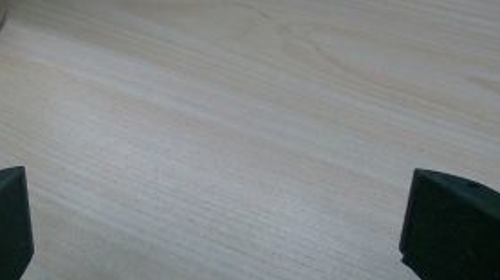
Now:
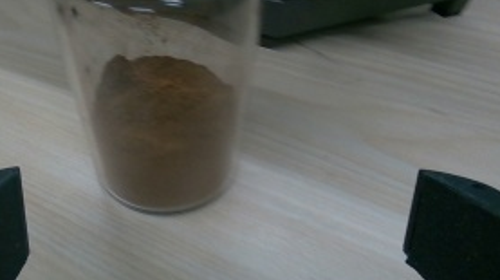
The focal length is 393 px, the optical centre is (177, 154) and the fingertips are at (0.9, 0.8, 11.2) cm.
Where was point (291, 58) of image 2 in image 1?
out of view
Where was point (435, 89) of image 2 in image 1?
out of view
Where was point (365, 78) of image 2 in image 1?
out of view
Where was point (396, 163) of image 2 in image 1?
[142, 21]
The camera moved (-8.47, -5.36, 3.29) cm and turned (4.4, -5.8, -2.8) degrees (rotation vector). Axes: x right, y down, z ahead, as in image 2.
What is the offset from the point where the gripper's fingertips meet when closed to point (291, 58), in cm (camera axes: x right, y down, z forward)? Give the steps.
Match in image 1: out of view, so can't triangulate
Depth by eye ≈ 21.0 cm
Right of the camera = (x − centre x) × depth / focal length = (291 − 177) × 21.0 / 393 = 6.1 cm
Down from the camera = (y − centre y) × depth / focal length = (58 − 154) × 21.0 / 393 = -5.1 cm
Offset = (right, down, depth) − fingertips = (6.1, -5.1, 21.0) − (0.9, 0.8, 11.2) = (5.2, -5.9, 9.8) cm
Would closing now pinch that exact spot? no
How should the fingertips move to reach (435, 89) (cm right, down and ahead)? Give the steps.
Match in image 1: out of view, so can't triangulate
Depth by eye ≈ 19.2 cm
Right of the camera ≈ 12.8 cm
Down from the camera ≈ -3.2 cm
Offset = (right, down, depth) − fingertips = (12.8, -3.2, 19.2) − (0.9, 0.8, 11.2) = (11.9, -4.0, 8.0) cm
Would closing now pinch that exact spot? no
